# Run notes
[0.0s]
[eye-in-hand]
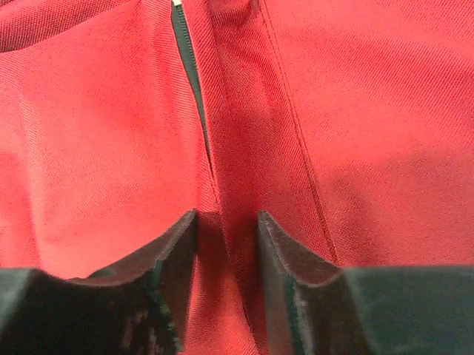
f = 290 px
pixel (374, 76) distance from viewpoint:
0.146m
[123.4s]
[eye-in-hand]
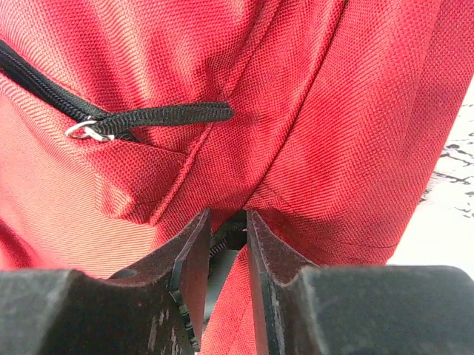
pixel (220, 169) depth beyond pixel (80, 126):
0.030m
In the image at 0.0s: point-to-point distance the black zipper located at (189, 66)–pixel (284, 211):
0.086m
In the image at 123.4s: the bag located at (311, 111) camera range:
0.118m
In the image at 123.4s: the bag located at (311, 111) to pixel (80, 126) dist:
0.087m
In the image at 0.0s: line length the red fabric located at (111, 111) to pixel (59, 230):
0.072m
